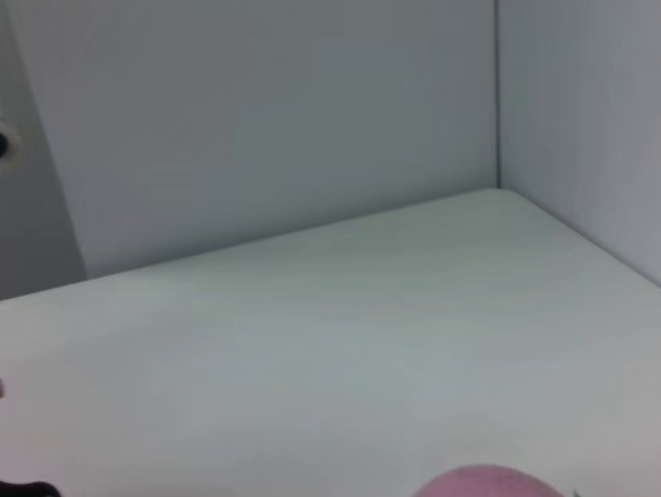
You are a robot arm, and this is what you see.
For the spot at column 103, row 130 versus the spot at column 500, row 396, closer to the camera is the spot at column 500, row 396.
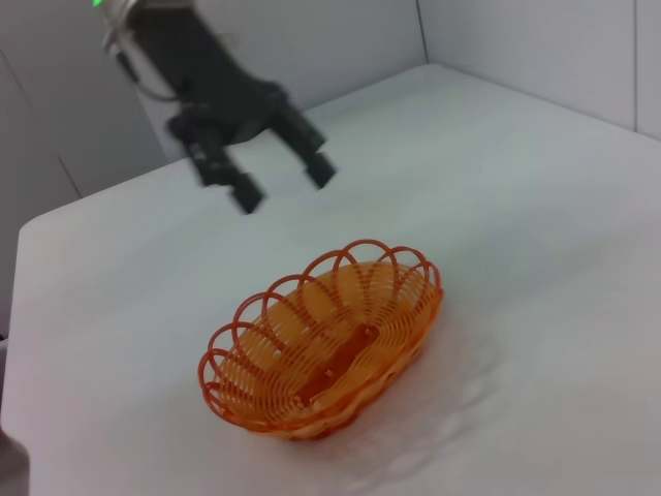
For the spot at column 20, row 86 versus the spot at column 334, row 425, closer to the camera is the spot at column 334, row 425.
